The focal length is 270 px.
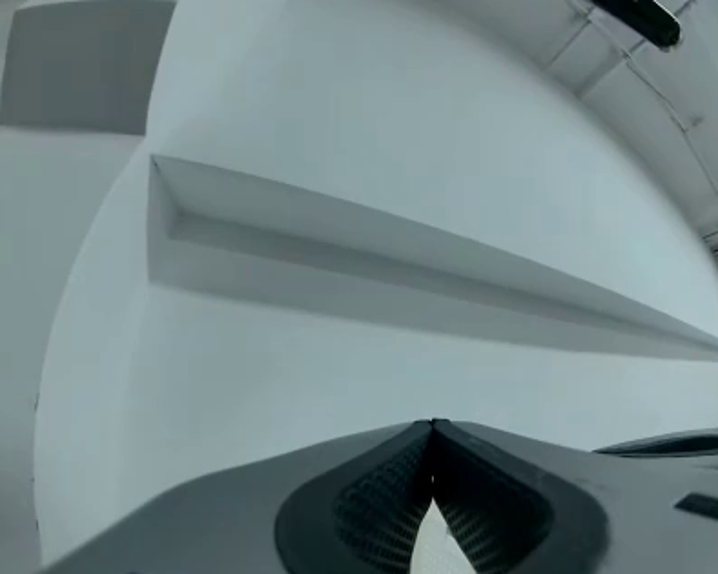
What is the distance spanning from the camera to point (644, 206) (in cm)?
95.9

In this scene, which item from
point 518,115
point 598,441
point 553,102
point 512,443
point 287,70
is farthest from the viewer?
point 553,102

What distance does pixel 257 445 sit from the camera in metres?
0.413

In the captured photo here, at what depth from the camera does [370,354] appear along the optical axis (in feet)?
1.677

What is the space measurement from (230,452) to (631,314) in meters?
1.239

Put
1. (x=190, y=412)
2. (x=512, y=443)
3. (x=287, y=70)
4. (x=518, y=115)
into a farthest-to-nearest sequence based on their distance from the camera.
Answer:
(x=518, y=115) > (x=287, y=70) > (x=190, y=412) > (x=512, y=443)

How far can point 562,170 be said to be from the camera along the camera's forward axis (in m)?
0.708

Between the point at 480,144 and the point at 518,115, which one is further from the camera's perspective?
the point at 518,115

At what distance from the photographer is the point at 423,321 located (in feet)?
1.839

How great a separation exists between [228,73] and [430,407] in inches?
29.99

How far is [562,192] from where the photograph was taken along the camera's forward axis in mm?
651

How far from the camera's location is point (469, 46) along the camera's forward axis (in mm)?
879

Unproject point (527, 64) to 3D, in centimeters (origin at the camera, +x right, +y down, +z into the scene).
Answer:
(84.9, -125.3, 108.7)

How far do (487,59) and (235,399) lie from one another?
1420 millimetres

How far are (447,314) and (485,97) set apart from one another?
0.714 metres

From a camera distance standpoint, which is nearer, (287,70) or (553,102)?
(287,70)

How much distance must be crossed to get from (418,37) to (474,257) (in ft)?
2.753

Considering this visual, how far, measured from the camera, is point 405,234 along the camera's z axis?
488mm

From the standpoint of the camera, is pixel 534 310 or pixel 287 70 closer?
pixel 287 70

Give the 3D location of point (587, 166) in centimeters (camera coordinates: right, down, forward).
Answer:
(88.8, -50.4, 81.3)

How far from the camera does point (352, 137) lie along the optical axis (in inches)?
18.79

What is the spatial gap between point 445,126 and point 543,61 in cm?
142.5

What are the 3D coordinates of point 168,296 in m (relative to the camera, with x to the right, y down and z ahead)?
(-0.332, 0.014, 0.457)
